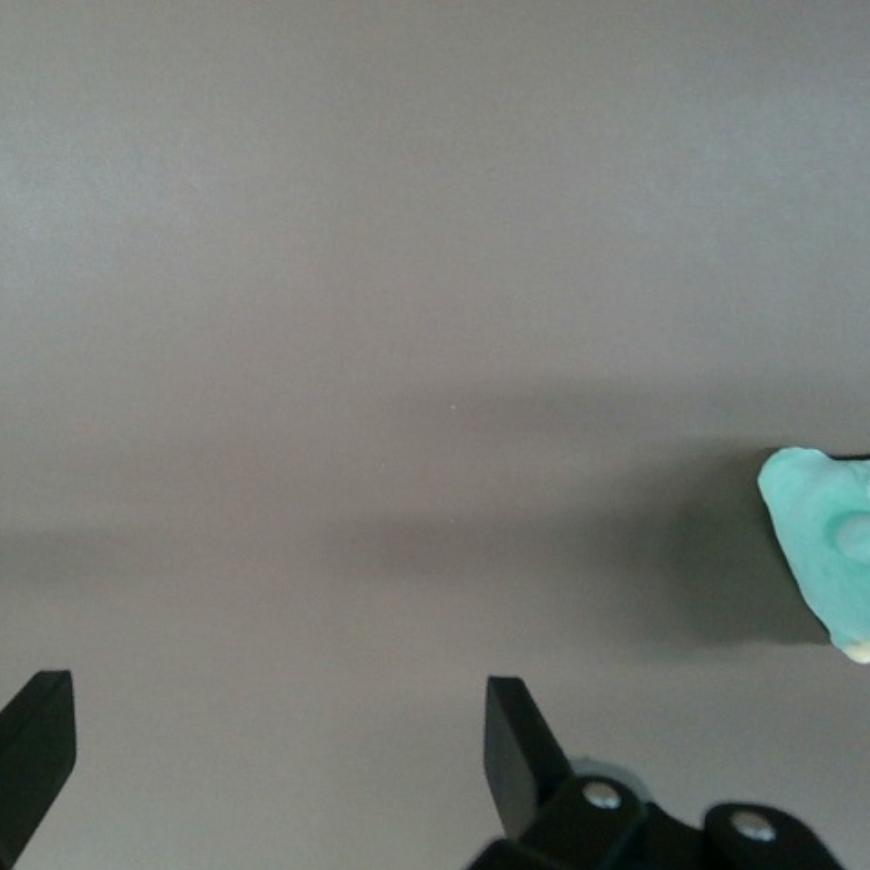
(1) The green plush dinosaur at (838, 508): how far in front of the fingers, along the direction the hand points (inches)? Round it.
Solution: 7 in ahead.
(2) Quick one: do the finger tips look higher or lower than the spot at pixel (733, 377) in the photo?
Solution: The finger tips are lower in the photo.
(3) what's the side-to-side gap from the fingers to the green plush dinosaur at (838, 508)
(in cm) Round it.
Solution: Looks like 27 cm to the right.
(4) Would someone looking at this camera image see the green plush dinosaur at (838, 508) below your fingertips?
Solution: No.
